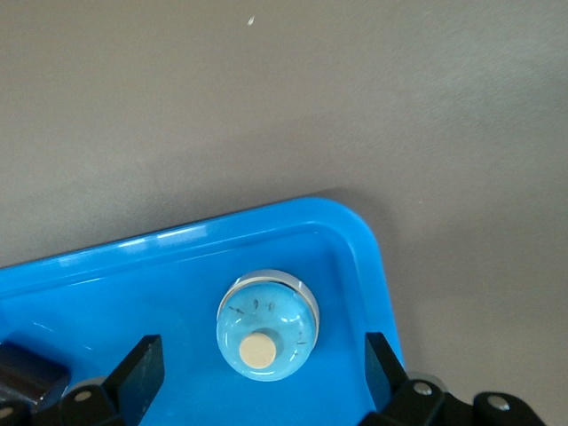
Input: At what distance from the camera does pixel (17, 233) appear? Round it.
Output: 9 in.
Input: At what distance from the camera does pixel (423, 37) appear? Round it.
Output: 7 in.
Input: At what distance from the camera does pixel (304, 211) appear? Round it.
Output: 7 in.
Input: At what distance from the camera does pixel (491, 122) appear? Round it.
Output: 8 in.
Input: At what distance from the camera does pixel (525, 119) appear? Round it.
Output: 7 in.
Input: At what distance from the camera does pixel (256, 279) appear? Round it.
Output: 8 in.
